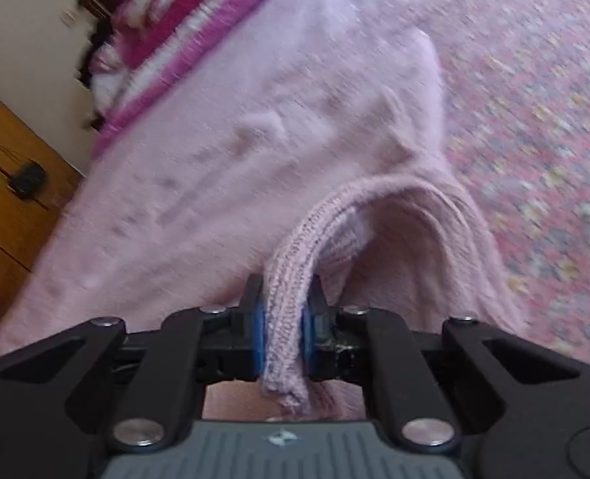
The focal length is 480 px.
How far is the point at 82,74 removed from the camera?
2.157 metres

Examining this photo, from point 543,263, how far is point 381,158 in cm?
11.4

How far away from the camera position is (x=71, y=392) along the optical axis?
6.5 centimetres

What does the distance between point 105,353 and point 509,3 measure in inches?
13.23

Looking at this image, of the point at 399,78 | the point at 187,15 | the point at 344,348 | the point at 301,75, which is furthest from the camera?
the point at 187,15

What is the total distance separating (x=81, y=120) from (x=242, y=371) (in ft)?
9.391

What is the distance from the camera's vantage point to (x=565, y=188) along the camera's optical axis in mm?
175

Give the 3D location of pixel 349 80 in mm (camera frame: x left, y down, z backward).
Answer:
(-41, -119, -352)

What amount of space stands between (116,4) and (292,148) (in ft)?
7.164

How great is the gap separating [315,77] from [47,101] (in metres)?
2.591

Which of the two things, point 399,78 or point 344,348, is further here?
point 399,78

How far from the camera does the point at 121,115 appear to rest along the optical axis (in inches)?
57.68

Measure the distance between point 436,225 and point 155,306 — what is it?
23.9 centimetres

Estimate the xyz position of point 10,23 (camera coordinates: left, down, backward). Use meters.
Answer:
(1.578, -1.141, -2.168)

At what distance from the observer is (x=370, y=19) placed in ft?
1.546

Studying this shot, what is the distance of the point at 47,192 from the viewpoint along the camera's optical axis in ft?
8.410

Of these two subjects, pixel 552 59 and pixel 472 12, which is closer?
pixel 552 59

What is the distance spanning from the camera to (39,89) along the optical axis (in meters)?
2.460

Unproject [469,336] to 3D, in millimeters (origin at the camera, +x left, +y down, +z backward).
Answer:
(-32, 18, -85)

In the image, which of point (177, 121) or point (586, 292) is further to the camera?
point (177, 121)

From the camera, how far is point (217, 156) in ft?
1.676

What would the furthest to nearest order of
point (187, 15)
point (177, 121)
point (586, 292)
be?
point (187, 15), point (177, 121), point (586, 292)

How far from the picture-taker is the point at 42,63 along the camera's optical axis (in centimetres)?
234.6
